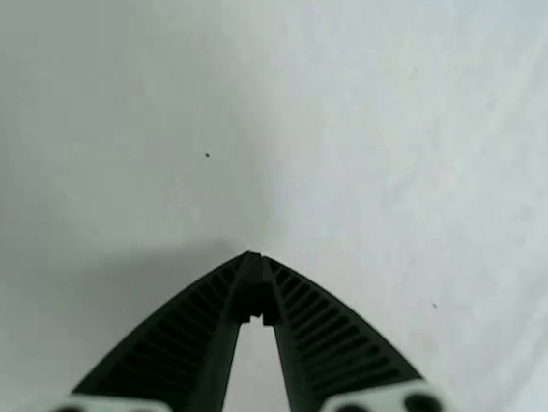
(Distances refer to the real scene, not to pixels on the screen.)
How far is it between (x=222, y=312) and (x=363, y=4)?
0.08 meters

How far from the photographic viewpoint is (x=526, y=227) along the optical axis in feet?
0.39

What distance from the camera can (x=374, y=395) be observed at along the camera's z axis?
0.247ft

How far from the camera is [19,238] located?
0.14 m

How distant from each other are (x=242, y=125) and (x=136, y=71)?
0.03 metres

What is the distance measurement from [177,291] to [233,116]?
0.192ft

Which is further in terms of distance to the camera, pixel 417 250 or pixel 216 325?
pixel 417 250

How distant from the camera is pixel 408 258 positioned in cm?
12.6

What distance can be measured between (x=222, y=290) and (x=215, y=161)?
0.04 metres

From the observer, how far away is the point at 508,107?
0.367 feet

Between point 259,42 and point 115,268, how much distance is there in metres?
0.08

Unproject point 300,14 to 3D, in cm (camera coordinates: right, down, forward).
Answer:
(0.7, -4.9, 11.3)

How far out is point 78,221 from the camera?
138 millimetres

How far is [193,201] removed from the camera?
0.13m

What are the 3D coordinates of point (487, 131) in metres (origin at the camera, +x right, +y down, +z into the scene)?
(0.056, -0.020, 0.114)

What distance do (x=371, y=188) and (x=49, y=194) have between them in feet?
0.32

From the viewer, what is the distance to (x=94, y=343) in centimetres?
14.9

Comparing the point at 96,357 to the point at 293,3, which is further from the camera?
the point at 96,357

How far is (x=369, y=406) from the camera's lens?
0.240ft

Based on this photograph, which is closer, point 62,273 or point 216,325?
point 216,325

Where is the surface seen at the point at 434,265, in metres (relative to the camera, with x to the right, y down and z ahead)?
(0.047, 0.017, 0.126)
